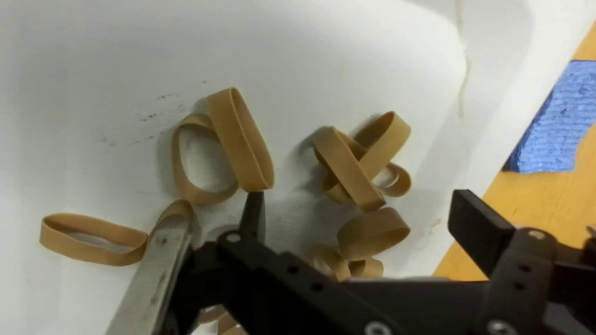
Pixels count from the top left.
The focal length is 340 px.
Measured from the camera, is the spot at (502, 318) farther than the spot at (276, 205)?
(A) No (B) Yes

(A)

Relative to the camera, is the spot at (146, 287) nearer than the spot at (66, 143)?
(A) No (B) Yes

(B)

camera to the spot at (24, 80) distance pls
(A) 163 mm (B) 325 mm (C) 82 mm

(A)

Please tell me the depth of the spot at (511, 118) as seen from the camera.
(A) 606 mm (B) 178 mm (C) 328 mm (D) 1120 mm

(B)

How far away does the spot at (401, 70) sit from the point where this was shot?
(A) 169 mm (B) 272 mm

(A)

